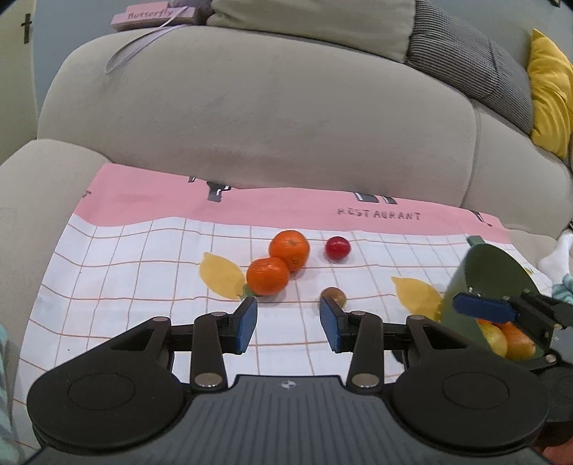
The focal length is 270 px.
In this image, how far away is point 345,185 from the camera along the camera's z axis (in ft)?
1.565

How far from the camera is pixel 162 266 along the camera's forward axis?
0.280m

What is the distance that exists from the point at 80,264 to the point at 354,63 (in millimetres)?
548

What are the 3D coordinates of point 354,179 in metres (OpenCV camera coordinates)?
(0.122, -0.111, 0.475)

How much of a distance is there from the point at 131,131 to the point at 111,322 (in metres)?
0.331

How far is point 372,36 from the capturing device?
0.399m

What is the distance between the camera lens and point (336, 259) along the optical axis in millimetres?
337

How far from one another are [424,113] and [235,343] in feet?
1.786

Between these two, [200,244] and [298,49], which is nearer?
[200,244]

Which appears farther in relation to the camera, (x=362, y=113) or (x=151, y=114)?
(x=362, y=113)

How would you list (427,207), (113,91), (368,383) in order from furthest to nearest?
(427,207) → (113,91) → (368,383)

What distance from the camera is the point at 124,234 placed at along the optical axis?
312 mm

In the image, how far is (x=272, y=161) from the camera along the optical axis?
0.443m

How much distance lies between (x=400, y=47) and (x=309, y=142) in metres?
0.325

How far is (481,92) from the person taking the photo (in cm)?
45.4

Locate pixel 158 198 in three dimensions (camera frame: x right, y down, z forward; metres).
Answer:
(-0.193, -0.060, 0.365)

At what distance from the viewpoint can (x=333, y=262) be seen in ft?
1.093

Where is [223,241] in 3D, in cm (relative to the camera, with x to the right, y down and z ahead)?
(-8.0, 0.4, 32.7)

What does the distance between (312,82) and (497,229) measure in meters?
0.523

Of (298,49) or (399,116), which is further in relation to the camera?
(399,116)

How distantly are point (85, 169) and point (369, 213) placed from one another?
0.495 meters

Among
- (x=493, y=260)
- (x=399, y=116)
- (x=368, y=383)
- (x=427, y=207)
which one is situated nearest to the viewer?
(x=368, y=383)

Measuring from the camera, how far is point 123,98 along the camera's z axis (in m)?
0.355
